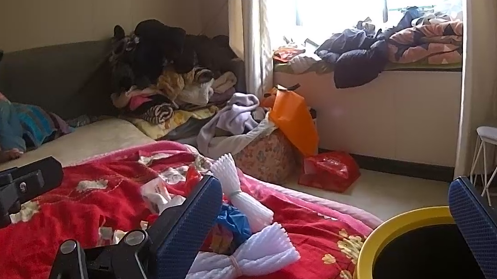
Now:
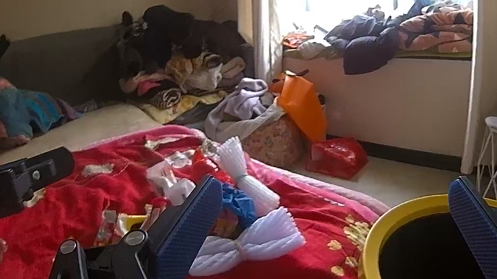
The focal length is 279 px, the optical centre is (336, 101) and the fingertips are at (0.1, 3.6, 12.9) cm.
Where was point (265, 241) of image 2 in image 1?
[260, 257]
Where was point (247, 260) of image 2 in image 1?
[243, 275]
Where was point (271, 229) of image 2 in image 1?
[265, 245]
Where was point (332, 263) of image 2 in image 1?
[326, 277]
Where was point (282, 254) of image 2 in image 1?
[277, 269]
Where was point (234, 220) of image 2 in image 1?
[229, 237]
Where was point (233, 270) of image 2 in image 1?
out of view
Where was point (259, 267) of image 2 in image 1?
out of view
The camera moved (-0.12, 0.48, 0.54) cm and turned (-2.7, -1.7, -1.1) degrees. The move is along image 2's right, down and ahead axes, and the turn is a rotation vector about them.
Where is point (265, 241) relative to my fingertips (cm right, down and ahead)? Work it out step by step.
In image 1: (260, 257)
Lens distortion: too large to triangulate
Estimated depth: about 29.6 cm
Right of the camera: about -8.5 cm
Down from the camera: about 16.8 cm
Offset = (right, down, depth) - fingertips = (-8.5, 16.8, 29.6) - (0.1, 3.6, 12.9) = (-8.6, 13.2, 16.7) cm
If I closed now, would that point be between the fingertips? no
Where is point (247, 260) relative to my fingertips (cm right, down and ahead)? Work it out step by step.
In image 1: (243, 275)
Lens distortion: too large to triangulate
Estimated depth: about 27.9 cm
Right of the camera: about -10.5 cm
Down from the camera: about 18.8 cm
Offset = (right, down, depth) - fingertips = (-10.5, 18.8, 27.9) - (0.1, 3.6, 12.9) = (-10.6, 15.2, 15.0) cm
If I closed now, would that point be between the fingertips? no
